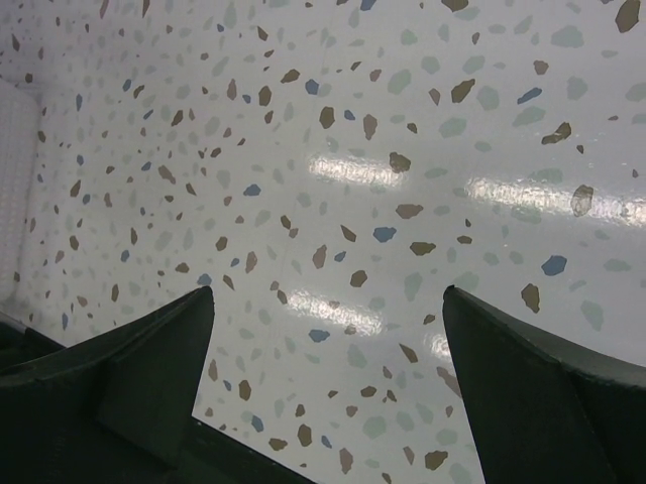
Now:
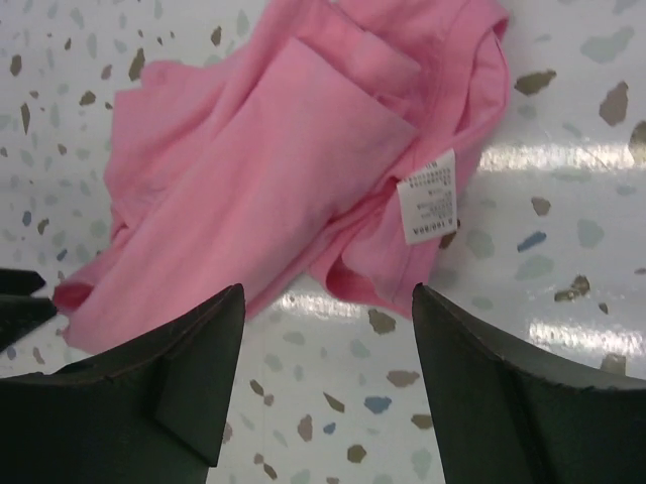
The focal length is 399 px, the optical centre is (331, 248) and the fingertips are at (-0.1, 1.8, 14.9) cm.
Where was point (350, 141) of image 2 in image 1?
out of view
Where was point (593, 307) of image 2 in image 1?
[572, 148]
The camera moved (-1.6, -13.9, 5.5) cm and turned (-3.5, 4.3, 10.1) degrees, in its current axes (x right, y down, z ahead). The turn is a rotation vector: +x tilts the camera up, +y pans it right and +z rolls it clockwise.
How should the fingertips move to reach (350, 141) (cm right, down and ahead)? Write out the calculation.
Same point in image 1: out of view, so can't triangulate
Depth by eye: about 18.8 cm
Right of the camera = (x - centre x) * depth / focal length = (350 - 331) * 18.8 / 399 = 0.9 cm
Down from the camera = (y - centre y) * depth / focal length = (141 - 248) * 18.8 / 399 = -5.0 cm
From the fingertips = (right, down, depth) - fingertips = (0.9, -5.0, 18.8) - (-0.1, 1.8, 14.9) = (1.0, -6.8, 3.9) cm
Between the fingers? no
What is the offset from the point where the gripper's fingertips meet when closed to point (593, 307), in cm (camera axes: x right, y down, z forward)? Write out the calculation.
Same point in image 1: (572, 148)
Lens distortion: small
Corrected for the turn = (572, 148) rotated by (3.5, -4.3, -10.1) degrees = (515, 89)
Shift in y = 89 - 307 = -218 px
Pixels from centre = 89 - 248 = -159 px
Depth = (focal length * move down - pixels from centre * move ahead) / shift = (399 * (-13.9) - (-159) * 5.5) / (-218) = (-5546.1 - (-874.5)) / (-218) = -4671.6 / (-218) = 21.4 cm
Right of the camera: about 14.2 cm
Down from the camera: about 3.2 cm
From the fingertips = (right, down, depth) - fingertips = (14.2, 3.2, 21.4) - (-0.1, 1.8, 14.9) = (14.3, 1.4, 6.5) cm
Between the fingers? no
